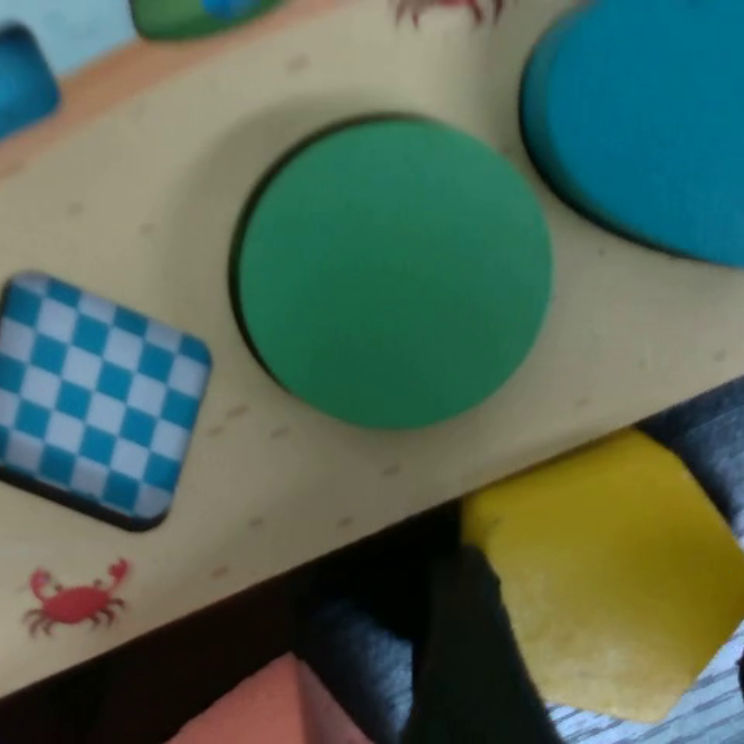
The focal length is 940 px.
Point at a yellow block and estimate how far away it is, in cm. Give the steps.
Position in the image: (630, 582)
Edge pixels: (561, 459), (681, 695)
Size in the image = sqrt((681 - 561)^2 + (695 - 459)^2) = 265 px
Real size: about 3.2 cm
Depth = focal length * real size / size in the image = 940 * 3.2 / 265 = 11.4 cm
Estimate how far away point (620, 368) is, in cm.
11.2
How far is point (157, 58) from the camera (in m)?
0.104
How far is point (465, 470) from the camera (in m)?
0.114
